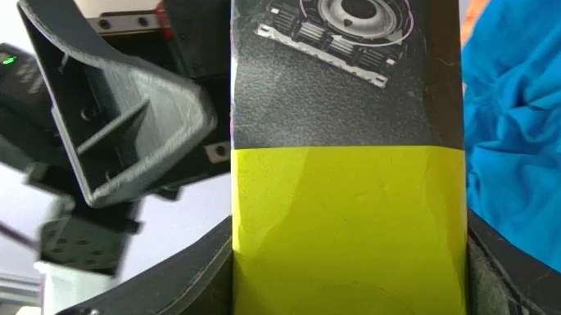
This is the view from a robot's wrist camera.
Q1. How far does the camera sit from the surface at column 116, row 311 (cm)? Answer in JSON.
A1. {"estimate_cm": 8.1}

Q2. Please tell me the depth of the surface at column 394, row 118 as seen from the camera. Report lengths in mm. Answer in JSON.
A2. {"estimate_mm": 108}

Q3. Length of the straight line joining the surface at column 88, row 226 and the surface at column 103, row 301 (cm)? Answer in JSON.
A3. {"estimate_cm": 29.1}

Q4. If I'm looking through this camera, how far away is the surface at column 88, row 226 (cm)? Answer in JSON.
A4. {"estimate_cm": 36.2}

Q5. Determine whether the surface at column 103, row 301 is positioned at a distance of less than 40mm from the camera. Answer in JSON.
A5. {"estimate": false}

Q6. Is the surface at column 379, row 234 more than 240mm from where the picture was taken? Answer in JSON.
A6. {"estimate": false}

